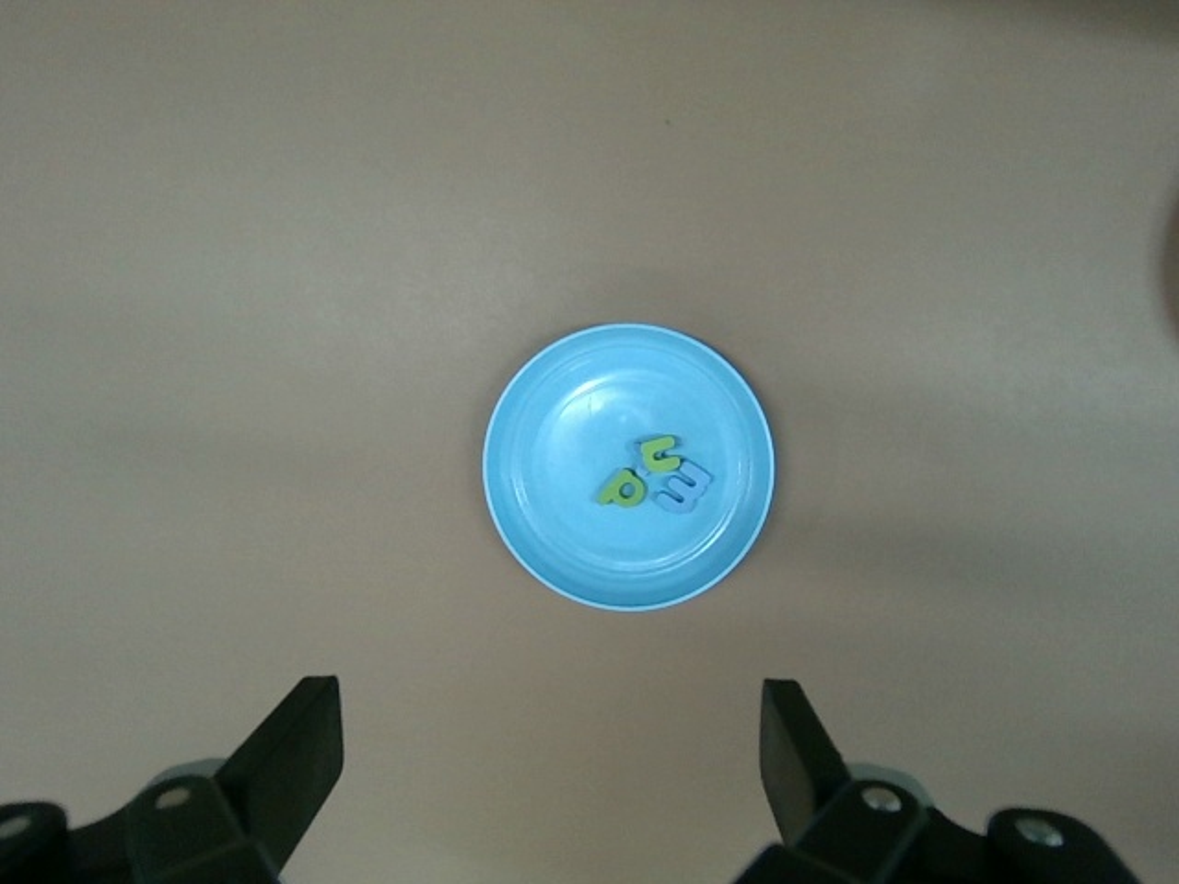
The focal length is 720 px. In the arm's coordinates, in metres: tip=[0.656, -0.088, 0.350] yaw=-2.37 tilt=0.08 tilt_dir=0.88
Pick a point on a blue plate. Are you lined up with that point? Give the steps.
Blue plate: at (629, 452)
Spot straight below the gripper: (621, 490)
Gap right in the picture ≈ 0.006 m
Gap up in the picture ≈ 0.026 m
Picture right, in the arm's axes = (cos(yaw), sin(yaw)) = (cos(-2.37), sin(-2.37)) = (-0.717, -0.697)
Picture up, in the arm's axes = (-sin(yaw), cos(yaw)) = (0.697, -0.717)
Move = gap right × picture right + gap up × picture up = 0.006 × (-0.717, -0.697) + 0.026 × (0.697, -0.717) = (0.014, -0.023) m
Goal = tip + move = (0.656, -0.088) + (0.014, -0.023) = (0.670, -0.111) m
Length of the move = √(0.014² + (-0.023)²) = 0.027 m
Lined up (within 0.02 m)? 0.027 ≥ 0.02, so no
